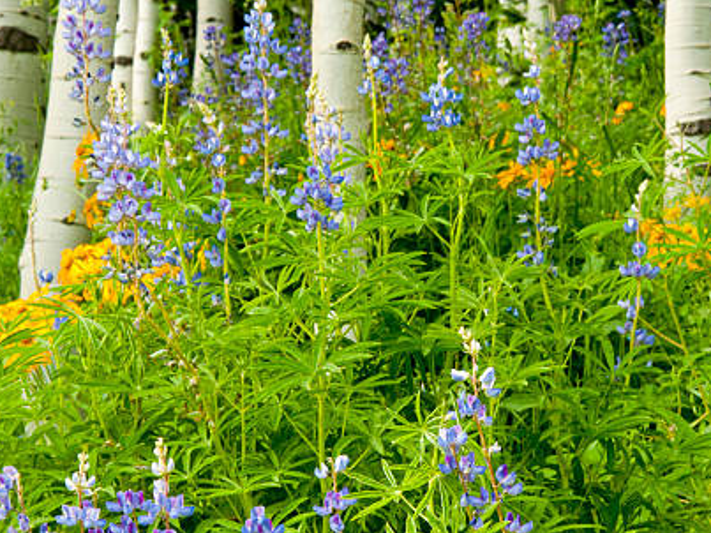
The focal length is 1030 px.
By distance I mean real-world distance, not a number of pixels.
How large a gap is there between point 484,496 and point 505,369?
36 centimetres

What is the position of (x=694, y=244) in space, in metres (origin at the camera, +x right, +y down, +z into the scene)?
(0.72, -0.05, 2.18)

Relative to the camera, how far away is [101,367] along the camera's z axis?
2.19 metres

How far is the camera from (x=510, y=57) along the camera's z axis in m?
5.52

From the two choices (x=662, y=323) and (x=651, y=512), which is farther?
(x=662, y=323)

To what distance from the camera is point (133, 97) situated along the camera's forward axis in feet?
25.0

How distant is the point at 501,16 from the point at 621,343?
5.32 m

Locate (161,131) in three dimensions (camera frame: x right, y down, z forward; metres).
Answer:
(-0.46, -0.32, 2.46)

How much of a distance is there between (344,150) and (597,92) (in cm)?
217

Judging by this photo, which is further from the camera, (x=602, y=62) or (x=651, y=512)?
(x=602, y=62)

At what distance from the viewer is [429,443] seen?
6.10 feet

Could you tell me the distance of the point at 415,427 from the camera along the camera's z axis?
5.73 ft

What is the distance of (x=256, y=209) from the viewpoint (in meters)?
2.23

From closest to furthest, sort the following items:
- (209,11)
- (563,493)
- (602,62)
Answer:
(563,493) < (602,62) < (209,11)

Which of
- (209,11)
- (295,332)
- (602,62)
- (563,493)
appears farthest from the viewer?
(209,11)

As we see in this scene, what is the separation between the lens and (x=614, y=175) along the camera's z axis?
3.33 metres

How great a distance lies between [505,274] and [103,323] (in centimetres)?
84

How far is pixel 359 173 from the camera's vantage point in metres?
2.83

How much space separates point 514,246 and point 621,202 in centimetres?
61

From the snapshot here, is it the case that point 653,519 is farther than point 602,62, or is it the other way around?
point 602,62

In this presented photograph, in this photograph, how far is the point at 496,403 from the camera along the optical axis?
185 cm

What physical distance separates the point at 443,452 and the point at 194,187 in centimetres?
99

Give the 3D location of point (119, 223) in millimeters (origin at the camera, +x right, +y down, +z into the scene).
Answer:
(-472, -87, 2089)
